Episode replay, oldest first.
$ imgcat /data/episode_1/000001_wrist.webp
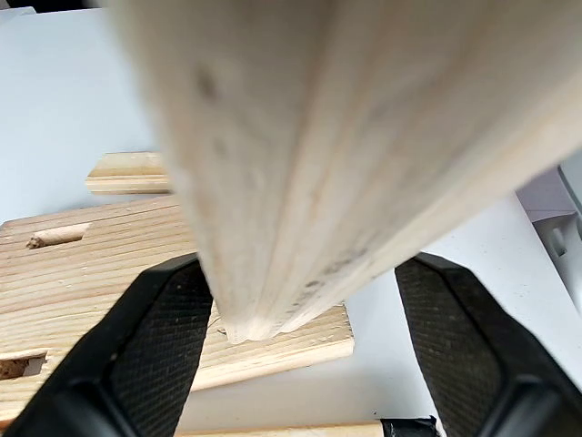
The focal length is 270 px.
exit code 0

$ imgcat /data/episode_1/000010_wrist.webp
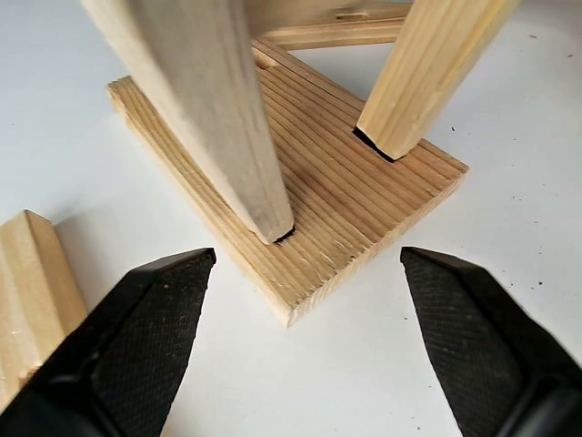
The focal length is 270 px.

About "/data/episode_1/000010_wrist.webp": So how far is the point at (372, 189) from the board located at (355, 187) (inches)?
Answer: 0.4 inches
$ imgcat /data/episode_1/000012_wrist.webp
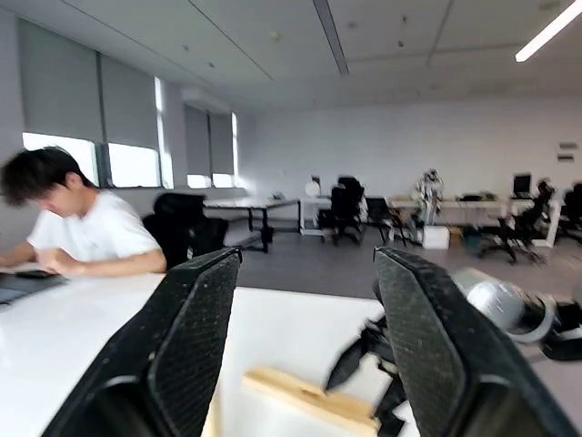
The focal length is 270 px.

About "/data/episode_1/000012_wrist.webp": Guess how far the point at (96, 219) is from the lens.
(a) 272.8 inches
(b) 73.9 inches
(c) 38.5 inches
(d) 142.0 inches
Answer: (c) 38.5 inches
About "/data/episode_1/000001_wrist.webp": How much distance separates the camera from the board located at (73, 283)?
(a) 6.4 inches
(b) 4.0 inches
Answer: (a) 6.4 inches
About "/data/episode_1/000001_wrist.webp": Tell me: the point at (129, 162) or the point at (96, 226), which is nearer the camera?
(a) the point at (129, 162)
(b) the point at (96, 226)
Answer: (b) the point at (96, 226)
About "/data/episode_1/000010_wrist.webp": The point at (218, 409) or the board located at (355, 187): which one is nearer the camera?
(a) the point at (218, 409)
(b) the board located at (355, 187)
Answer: (a) the point at (218, 409)
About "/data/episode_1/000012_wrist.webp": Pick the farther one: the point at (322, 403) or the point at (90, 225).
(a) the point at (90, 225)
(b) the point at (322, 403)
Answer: (a) the point at (90, 225)
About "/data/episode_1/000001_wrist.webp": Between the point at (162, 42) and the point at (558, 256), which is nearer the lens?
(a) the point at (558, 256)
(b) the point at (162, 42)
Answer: (b) the point at (162, 42)
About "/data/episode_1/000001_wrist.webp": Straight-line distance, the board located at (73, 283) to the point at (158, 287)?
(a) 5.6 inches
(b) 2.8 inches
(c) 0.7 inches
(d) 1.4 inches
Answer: (a) 5.6 inches
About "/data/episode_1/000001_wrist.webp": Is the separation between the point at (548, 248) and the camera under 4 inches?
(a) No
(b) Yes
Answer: (a) No
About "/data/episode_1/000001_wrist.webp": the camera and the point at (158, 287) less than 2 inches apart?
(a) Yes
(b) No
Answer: (b) No
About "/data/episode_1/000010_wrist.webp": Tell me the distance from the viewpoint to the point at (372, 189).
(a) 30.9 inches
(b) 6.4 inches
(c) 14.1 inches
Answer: (b) 6.4 inches
